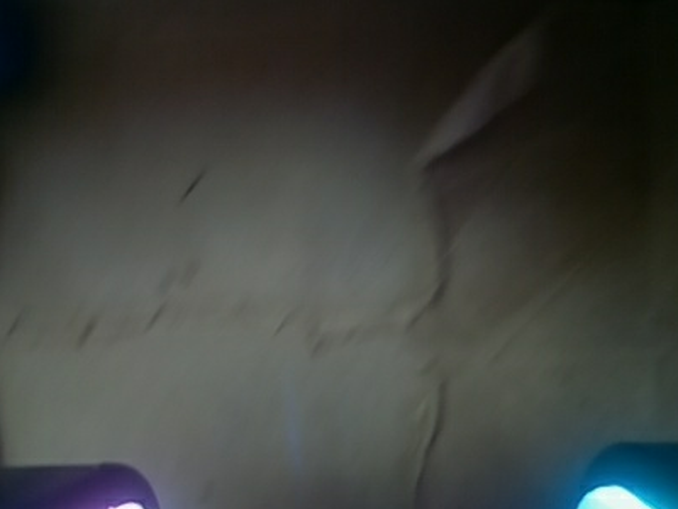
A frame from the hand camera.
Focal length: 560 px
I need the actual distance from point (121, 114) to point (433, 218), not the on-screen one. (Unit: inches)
Straight line: 3.1 in.
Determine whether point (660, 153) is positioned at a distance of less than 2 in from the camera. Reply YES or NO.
NO.
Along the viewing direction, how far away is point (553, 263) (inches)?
The camera is 5.4 in from point (553, 263).
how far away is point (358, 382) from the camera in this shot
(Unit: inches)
It's roughly 5.3 in from the lens.
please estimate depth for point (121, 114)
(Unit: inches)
Around 5.4 in.
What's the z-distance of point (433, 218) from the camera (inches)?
I'd say 5.4 in.
